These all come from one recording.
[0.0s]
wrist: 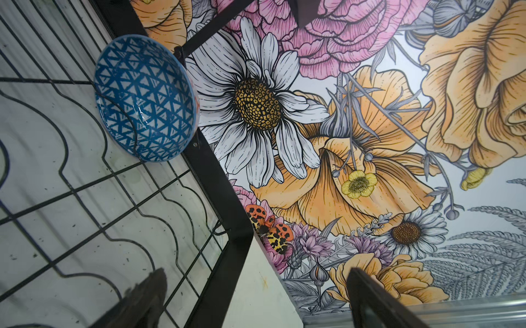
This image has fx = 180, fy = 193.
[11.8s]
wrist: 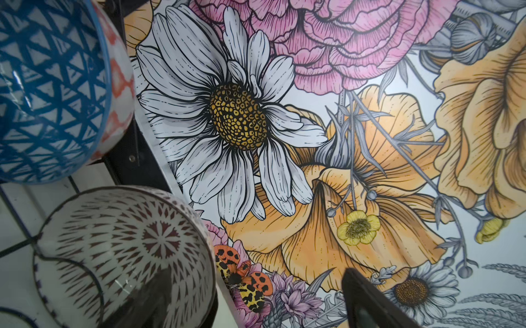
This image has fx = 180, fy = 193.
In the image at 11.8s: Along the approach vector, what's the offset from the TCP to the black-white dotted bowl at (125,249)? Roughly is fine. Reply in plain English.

Close to 2 inches.

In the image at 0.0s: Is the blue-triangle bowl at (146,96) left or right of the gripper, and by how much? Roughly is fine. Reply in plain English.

It's 5 inches left.

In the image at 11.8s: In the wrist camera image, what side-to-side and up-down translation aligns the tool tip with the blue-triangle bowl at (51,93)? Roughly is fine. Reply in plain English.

6 inches left and 3 inches up should do it.

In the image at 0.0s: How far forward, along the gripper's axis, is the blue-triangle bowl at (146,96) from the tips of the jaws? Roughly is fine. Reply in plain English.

Roughly 7 inches ahead of the tips.

